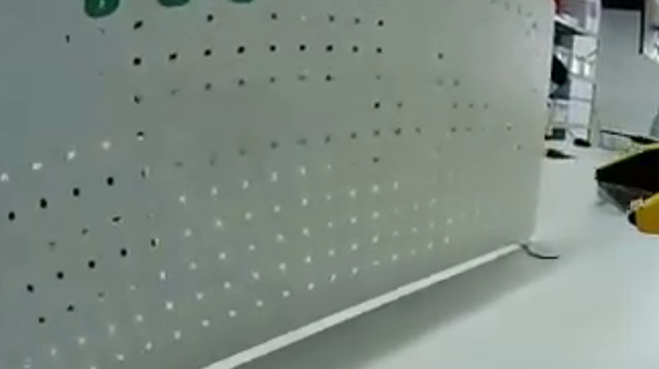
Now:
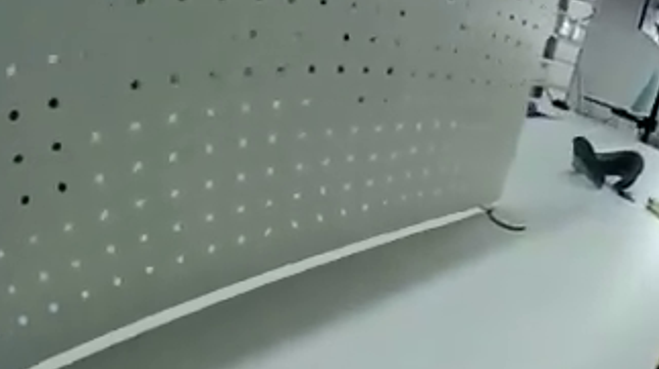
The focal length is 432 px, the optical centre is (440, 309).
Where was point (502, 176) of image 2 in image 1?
[533, 213]
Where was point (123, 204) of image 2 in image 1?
[206, 259]
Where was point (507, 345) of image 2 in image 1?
[552, 355]
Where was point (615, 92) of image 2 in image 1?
[631, 121]
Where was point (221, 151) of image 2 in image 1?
[286, 211]
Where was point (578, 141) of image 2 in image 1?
[600, 172]
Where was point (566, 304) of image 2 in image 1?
[603, 317]
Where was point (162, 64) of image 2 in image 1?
[230, 139]
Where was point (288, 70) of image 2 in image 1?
[334, 138]
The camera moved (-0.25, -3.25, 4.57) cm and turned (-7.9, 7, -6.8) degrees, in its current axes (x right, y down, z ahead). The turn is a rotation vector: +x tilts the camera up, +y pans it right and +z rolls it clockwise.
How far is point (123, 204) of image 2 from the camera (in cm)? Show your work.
Match in image 1: (206, 259)
Lens distortion: too large to triangulate
Depth by eye ≈ 21.1 cm
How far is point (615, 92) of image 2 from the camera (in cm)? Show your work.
Match in image 1: (631, 121)
Lens distortion: too large to triangulate
Depth by eye ≈ 423.8 cm
